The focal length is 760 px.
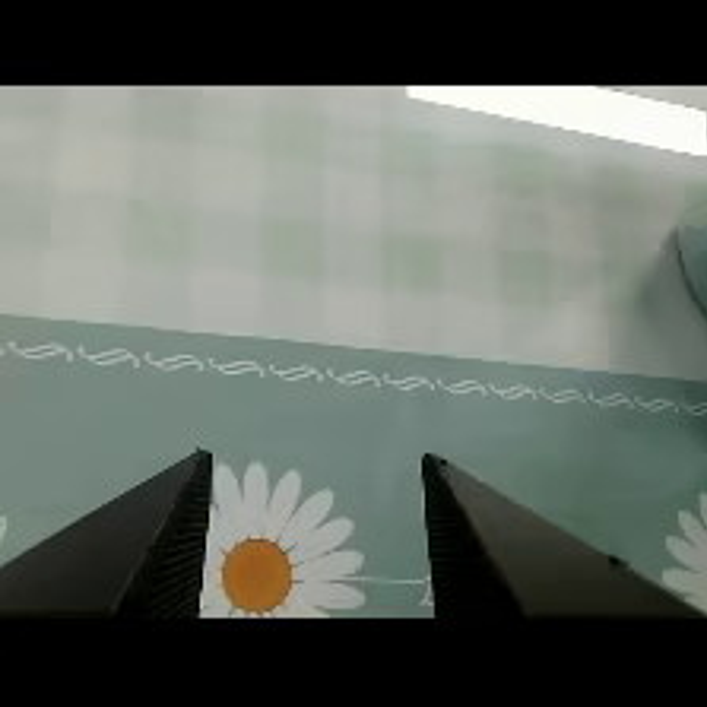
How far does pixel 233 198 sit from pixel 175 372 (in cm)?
11.2

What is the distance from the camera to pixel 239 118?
0.46 meters

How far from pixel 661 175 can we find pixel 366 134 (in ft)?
0.71

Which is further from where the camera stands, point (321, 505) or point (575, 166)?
point (575, 166)

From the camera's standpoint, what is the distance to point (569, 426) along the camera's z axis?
47.0 centimetres

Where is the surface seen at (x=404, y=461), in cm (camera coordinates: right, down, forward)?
(2.9, 6.1, 43.4)

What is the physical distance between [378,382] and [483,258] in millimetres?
112

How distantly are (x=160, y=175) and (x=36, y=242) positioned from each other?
0.261 feet

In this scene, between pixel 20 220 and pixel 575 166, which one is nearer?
pixel 20 220

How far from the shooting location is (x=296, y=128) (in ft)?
1.55

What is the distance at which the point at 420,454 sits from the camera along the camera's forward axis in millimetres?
437

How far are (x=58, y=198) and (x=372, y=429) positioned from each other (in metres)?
0.22

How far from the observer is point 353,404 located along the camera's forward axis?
435 millimetres

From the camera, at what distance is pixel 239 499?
40.1 cm

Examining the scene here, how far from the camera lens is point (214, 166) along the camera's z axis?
45.0 cm

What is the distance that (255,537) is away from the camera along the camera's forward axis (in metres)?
0.40

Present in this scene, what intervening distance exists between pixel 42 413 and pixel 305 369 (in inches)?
5.59

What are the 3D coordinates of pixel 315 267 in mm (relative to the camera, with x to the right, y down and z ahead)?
(-23, -51, 452)

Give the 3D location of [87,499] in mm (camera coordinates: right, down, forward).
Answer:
(-134, 74, 379)

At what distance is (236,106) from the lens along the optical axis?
46.3 centimetres
